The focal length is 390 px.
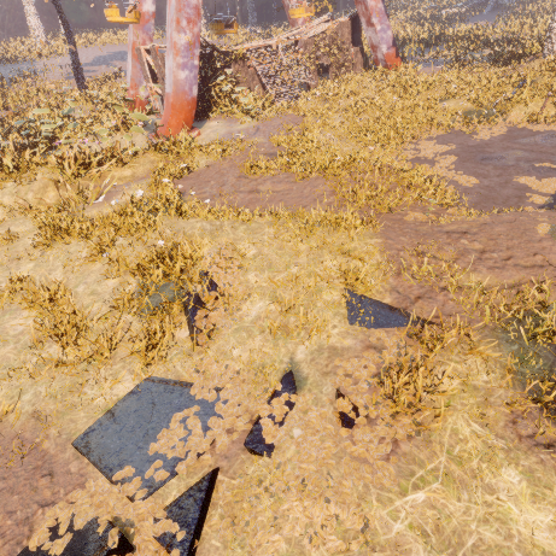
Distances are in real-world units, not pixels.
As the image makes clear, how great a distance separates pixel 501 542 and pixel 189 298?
5.77m

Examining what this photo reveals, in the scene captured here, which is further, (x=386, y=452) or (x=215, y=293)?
(x=215, y=293)

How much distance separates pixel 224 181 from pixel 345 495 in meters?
10.2

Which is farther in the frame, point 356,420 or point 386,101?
point 386,101

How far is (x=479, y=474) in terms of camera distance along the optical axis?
14.8ft

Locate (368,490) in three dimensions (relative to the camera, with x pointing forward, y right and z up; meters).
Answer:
(4.55, 1.02, -2.32)

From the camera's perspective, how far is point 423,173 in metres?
11.9

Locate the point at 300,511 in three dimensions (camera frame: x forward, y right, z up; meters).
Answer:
(4.47, 0.26, -2.49)

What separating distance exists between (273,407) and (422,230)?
5481 millimetres

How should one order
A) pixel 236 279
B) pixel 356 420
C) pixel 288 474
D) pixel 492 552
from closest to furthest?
1. pixel 492 552
2. pixel 288 474
3. pixel 356 420
4. pixel 236 279

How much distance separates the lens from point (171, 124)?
18113 mm

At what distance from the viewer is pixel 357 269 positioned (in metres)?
7.62

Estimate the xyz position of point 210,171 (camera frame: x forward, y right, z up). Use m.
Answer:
(13.73, -2.43, 3.91)

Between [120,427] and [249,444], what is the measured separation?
210 centimetres

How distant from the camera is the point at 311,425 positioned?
206 inches

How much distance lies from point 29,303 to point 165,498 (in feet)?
20.2

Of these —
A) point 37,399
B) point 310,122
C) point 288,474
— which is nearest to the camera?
point 288,474

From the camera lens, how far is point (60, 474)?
5597 millimetres

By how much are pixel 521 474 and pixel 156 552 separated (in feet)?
13.6

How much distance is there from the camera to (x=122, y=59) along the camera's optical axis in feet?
133

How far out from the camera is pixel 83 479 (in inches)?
216

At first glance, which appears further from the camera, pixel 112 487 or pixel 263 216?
pixel 263 216

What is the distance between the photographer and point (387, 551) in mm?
4164
